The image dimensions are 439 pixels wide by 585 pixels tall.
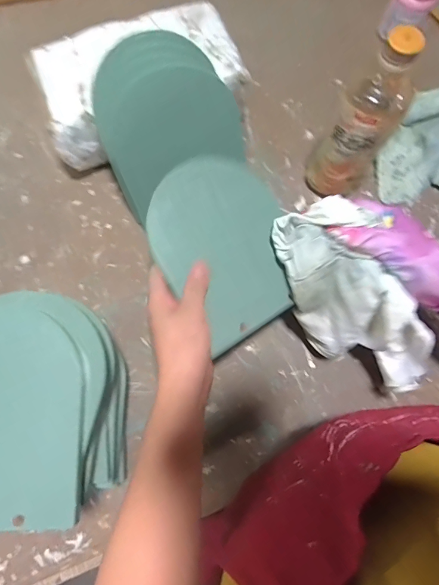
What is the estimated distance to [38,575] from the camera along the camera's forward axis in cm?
39.5

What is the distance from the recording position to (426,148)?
1.592ft

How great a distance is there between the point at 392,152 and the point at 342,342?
27.9 centimetres

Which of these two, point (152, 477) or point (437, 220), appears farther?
point (437, 220)

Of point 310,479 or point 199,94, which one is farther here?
point 199,94

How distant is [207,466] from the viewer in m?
0.413

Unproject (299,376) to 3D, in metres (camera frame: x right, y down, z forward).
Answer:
(0.098, 0.102, 0.440)

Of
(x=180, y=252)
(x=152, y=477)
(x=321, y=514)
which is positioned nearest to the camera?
(x=321, y=514)

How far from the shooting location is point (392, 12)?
507 mm

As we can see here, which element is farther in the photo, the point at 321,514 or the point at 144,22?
the point at 144,22

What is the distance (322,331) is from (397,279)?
3.91 inches

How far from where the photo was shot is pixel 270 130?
513mm

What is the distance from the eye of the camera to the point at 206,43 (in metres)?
0.416

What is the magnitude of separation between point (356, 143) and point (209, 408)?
334mm

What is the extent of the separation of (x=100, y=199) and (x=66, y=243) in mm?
75

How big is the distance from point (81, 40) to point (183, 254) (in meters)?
0.278

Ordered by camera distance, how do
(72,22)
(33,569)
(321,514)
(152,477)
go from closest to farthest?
(321,514) < (152,477) < (33,569) < (72,22)

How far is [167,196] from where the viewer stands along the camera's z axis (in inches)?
13.58

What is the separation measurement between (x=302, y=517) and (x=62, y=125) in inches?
16.92

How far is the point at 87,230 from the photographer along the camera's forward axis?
1.564 feet

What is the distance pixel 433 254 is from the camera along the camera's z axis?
12.20 inches

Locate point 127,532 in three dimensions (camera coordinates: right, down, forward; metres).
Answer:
(-0.068, 0.178, 0.268)

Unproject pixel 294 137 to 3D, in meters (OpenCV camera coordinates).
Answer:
(0.106, -0.219, 0.510)
